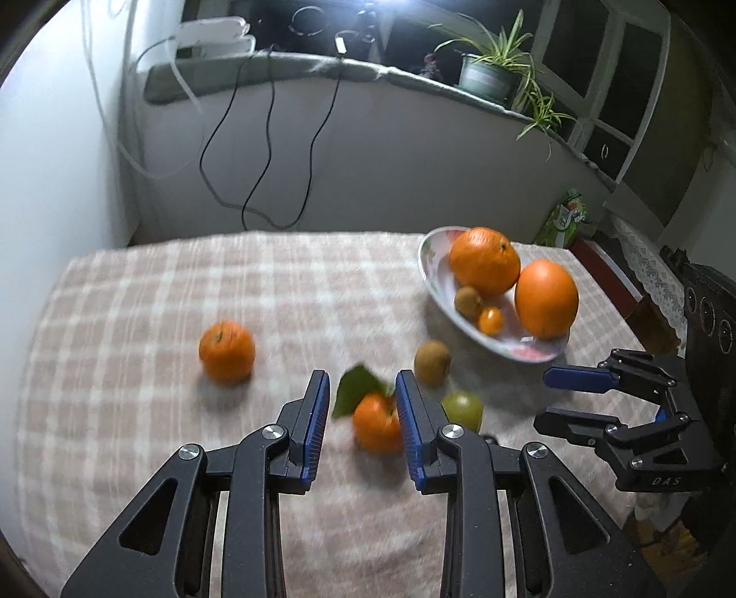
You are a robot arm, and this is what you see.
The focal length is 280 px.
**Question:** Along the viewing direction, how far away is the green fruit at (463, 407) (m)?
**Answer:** roughly 0.163 metres

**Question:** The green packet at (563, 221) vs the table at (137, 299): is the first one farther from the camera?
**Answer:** yes

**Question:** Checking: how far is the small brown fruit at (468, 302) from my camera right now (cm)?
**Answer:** roughly 23.6 centimetres

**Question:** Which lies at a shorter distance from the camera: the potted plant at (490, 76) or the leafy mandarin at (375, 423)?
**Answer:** the leafy mandarin

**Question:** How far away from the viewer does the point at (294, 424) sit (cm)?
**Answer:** roughly 8.5 centimetres

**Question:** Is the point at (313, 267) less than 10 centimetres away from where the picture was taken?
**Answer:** no

